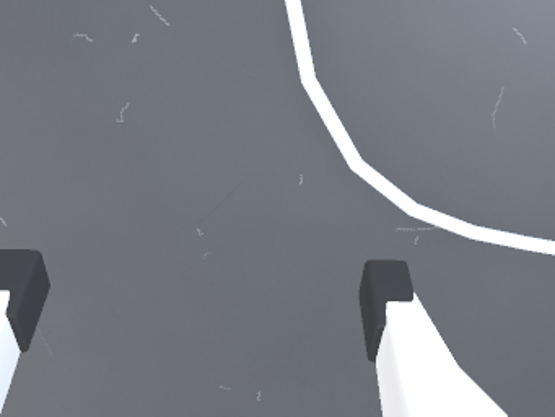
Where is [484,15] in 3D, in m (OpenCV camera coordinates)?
(0.048, -0.045, 0.145)

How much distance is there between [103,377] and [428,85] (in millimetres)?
105

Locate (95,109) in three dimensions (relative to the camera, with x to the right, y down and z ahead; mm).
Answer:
(-42, -23, 140)

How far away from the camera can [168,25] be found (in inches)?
5.46

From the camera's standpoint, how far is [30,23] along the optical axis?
0.136m

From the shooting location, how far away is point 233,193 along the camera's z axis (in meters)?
0.146

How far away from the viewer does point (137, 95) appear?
14.1 centimetres

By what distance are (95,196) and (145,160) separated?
1.5 cm

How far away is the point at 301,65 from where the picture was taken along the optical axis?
0.140 meters

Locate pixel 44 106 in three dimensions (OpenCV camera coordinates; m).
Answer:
(-0.053, -0.023, 0.139)

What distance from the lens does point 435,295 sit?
0.154m

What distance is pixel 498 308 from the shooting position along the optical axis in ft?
0.513

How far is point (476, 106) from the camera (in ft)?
0.485

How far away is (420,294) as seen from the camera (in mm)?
154
